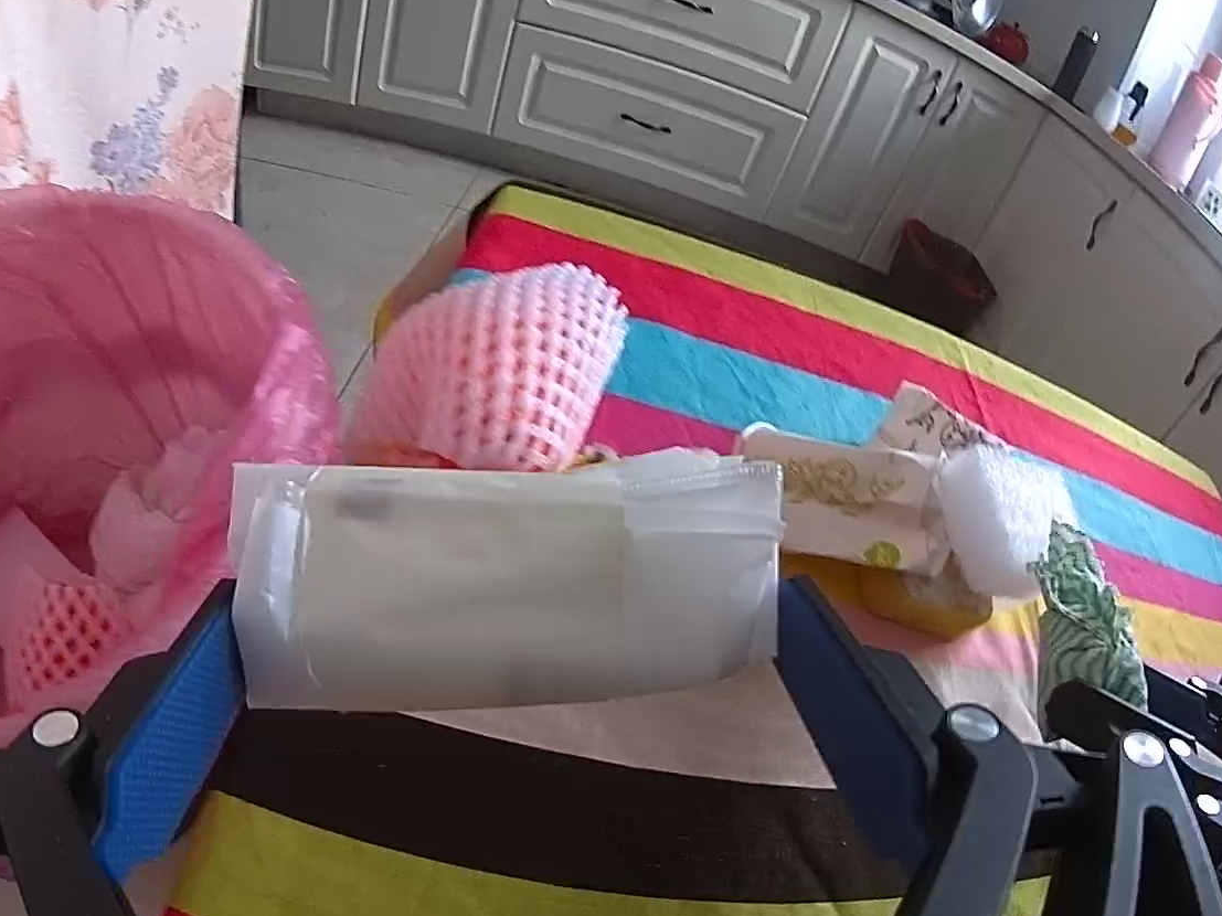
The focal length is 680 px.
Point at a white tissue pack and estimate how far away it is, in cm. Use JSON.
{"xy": [631, 576], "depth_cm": 10.6}
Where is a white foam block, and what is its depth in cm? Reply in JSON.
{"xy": [1000, 502], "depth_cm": 20.8}
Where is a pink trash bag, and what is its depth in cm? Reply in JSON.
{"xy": [19, 348], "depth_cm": 26.4}
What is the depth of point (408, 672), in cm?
10.3
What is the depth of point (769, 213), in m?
1.626
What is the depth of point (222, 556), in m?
0.145
